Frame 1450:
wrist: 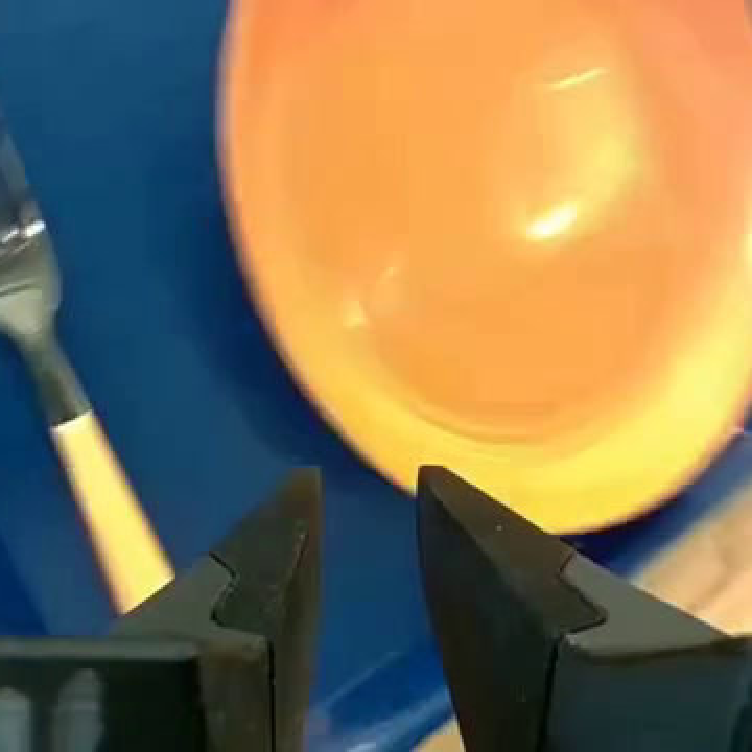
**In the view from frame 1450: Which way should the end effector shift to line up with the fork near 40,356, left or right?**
Left, no doubt.

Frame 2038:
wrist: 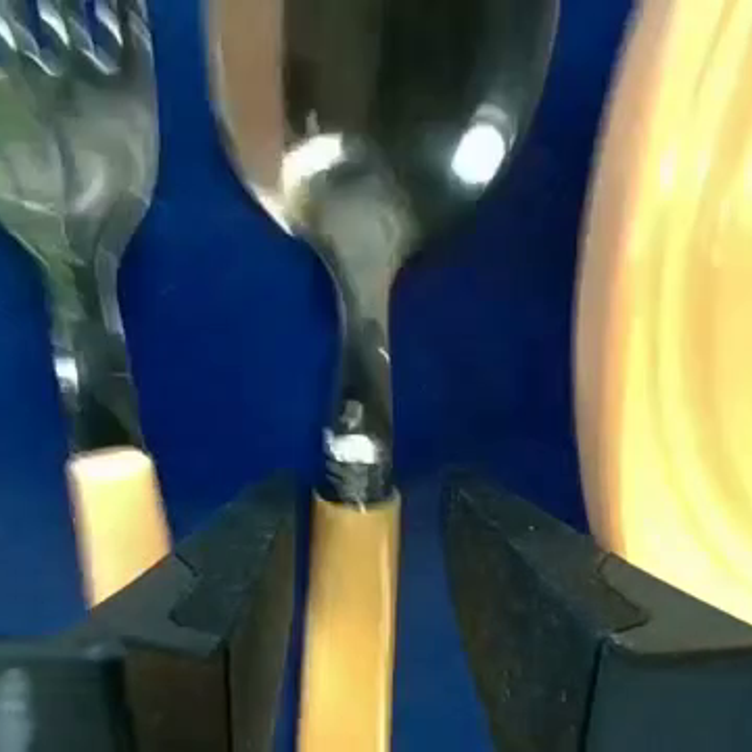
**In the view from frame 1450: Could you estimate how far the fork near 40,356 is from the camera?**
It's roughly 0.19 m from the lens.

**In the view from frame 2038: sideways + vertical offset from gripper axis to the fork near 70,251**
Just 0.04 m left and 0.04 m up.

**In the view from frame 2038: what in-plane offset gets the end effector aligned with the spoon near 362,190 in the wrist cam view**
0.00 m left and 0.05 m up, roughly.

